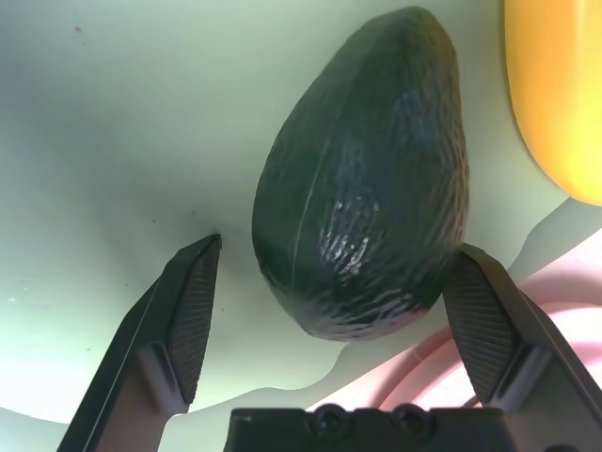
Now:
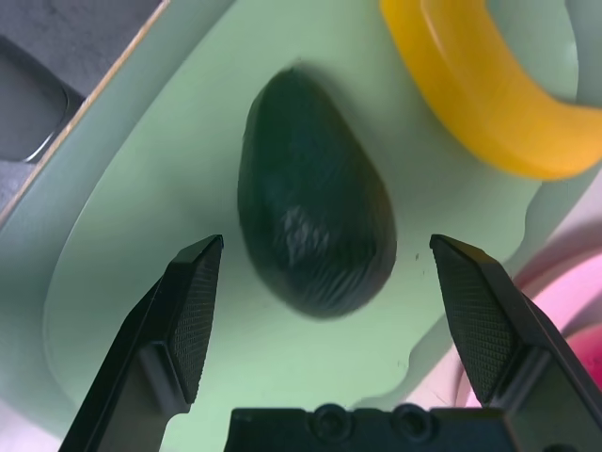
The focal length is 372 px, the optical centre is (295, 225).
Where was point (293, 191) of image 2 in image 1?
moved
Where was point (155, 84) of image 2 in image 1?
out of view
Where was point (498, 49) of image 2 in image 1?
out of view
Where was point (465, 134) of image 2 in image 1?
[533, 94]
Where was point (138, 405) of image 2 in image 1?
on the gripper
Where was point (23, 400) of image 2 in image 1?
out of view
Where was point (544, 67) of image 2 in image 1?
out of view
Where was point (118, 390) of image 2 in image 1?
on the gripper
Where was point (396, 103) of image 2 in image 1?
[471, 19]
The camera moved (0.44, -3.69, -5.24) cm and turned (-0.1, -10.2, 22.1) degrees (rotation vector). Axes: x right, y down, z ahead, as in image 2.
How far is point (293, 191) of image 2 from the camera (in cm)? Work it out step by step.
Same point in image 1: it moved, so can't triangulate
Depth ≈ 11.0 cm
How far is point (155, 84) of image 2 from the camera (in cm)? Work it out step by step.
Same point in image 1: out of view, so can't triangulate
Depth ≈ 14.7 cm
